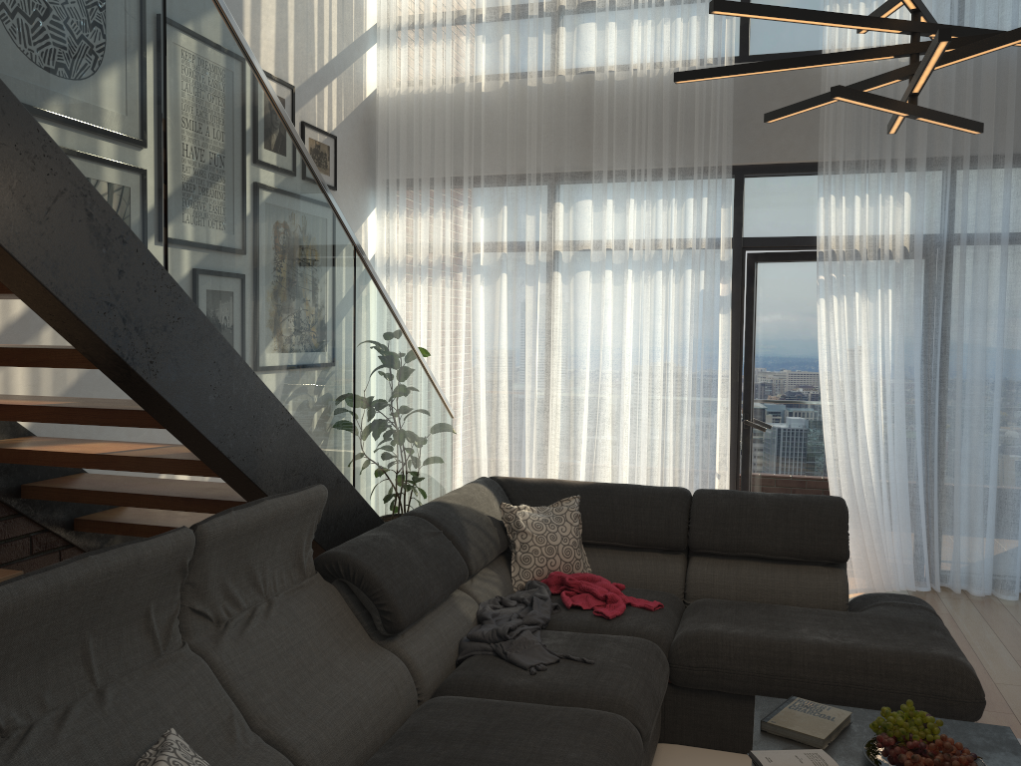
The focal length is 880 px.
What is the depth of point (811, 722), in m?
2.490
